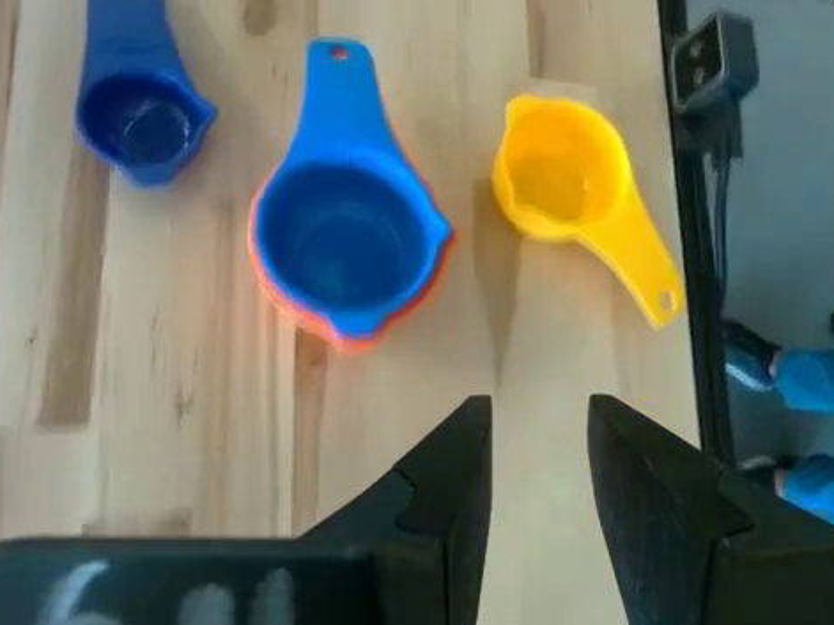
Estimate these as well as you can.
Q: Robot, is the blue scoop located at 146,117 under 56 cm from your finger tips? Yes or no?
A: yes
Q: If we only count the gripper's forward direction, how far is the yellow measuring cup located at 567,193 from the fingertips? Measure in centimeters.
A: about 24.1 cm
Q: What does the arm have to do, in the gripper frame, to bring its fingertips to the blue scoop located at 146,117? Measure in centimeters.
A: left by 18.2 cm, up by 5.5 cm and forward by 20.0 cm
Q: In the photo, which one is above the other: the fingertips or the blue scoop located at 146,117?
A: the blue scoop located at 146,117
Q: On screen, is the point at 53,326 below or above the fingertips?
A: above
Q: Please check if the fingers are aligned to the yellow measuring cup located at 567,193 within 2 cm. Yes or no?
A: no
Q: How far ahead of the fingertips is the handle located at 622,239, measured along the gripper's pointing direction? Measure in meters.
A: about 0.205 m
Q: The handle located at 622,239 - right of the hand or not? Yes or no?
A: yes
